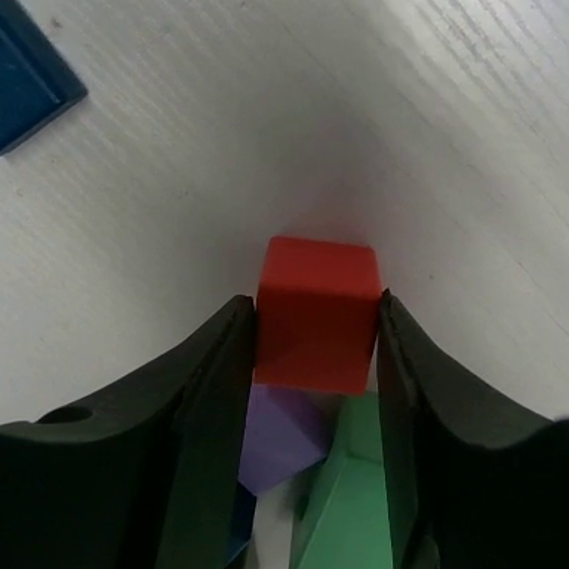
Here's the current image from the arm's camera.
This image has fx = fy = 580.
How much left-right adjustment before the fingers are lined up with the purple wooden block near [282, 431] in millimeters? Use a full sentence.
Taken left-right from the claw, the purple wooden block near [282, 431] is located 11 mm to the left.

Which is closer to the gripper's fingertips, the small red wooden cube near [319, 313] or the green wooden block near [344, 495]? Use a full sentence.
When the small red wooden cube near [319, 313] and the green wooden block near [344, 495] are compared by distance to the fingertips, the closer is the small red wooden cube.

